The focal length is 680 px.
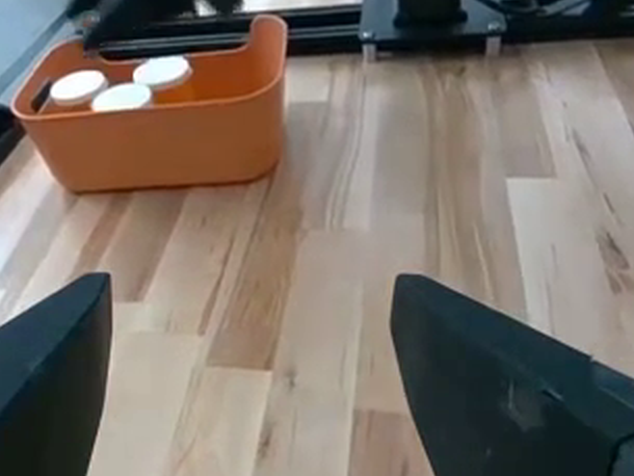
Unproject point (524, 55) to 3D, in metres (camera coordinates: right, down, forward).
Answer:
(0.174, -0.157, 0.601)

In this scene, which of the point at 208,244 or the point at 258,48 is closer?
the point at 208,244

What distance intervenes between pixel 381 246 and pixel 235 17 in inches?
14.26

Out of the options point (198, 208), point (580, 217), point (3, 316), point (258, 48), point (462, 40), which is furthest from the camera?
point (462, 40)

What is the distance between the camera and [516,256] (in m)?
0.418

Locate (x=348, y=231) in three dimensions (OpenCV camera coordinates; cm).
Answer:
(1.8, -0.5, 44.7)

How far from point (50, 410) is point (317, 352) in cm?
30.6

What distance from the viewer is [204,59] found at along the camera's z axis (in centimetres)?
54.7

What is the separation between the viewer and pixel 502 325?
91mm

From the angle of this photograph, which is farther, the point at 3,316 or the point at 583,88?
the point at 583,88

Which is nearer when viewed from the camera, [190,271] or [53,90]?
[190,271]

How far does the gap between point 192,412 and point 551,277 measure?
0.212m

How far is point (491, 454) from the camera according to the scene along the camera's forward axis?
0.275 feet

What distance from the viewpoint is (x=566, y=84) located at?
1.833 ft

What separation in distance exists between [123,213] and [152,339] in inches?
5.08

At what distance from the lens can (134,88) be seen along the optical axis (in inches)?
19.22

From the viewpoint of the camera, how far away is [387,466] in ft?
1.056

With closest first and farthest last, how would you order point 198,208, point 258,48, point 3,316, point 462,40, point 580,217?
point 3,316, point 580,217, point 198,208, point 258,48, point 462,40

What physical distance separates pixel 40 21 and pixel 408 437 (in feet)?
10.578

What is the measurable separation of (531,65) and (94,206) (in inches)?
14.84

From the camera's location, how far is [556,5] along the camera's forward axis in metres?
0.609

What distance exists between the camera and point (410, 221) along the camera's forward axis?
17.68 inches

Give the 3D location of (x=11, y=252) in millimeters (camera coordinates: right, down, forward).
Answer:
(-218, 11, 454)
